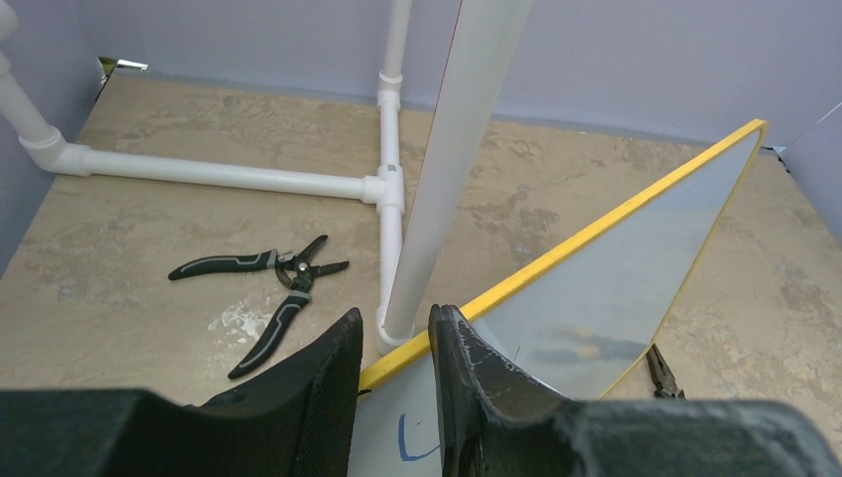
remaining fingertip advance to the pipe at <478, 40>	3.1 inches
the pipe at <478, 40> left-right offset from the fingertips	1.1 inches to the right
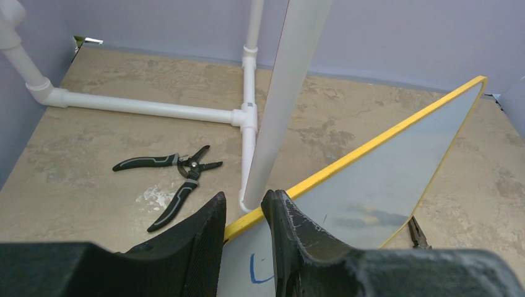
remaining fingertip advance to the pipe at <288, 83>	3.3 inches
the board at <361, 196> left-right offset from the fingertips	3.5 inches to the right
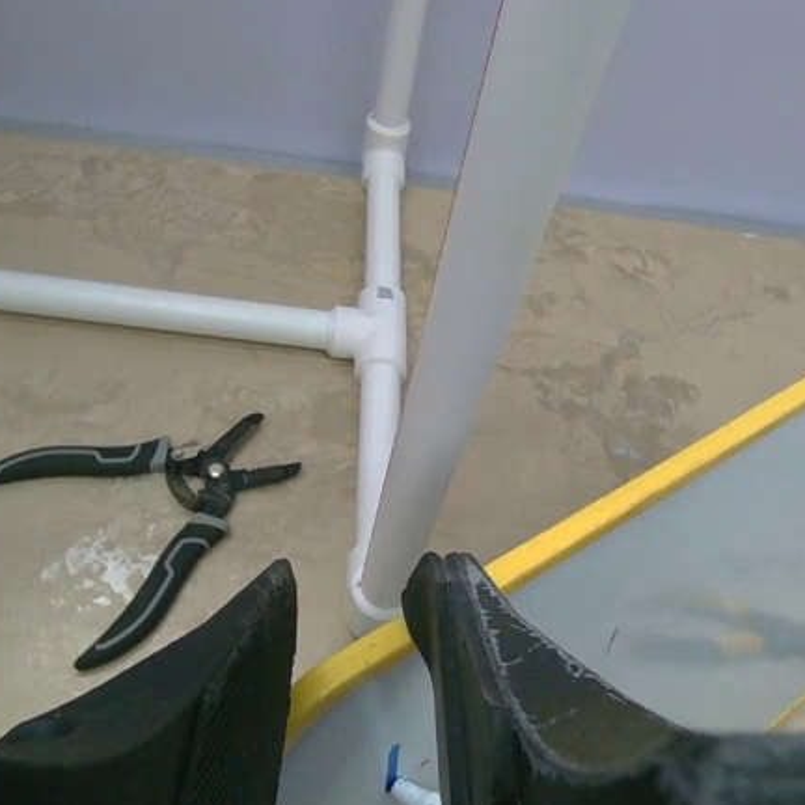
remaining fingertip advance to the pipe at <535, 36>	3.2 inches
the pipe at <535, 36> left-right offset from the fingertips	1.2 inches to the right
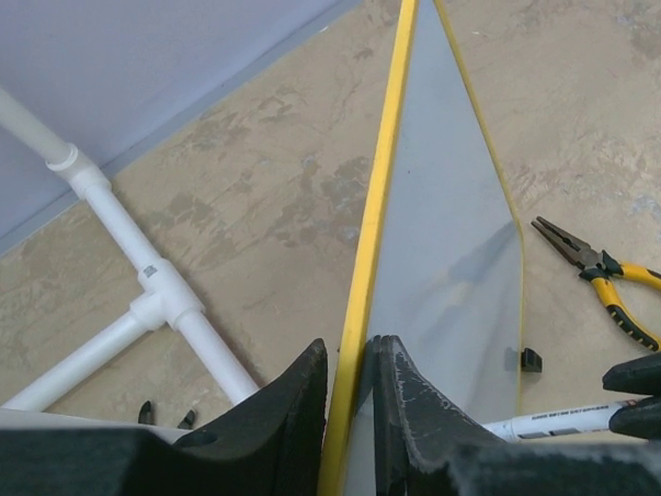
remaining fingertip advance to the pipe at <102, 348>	5.6 inches
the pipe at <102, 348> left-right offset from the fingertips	9.4 inches to the left
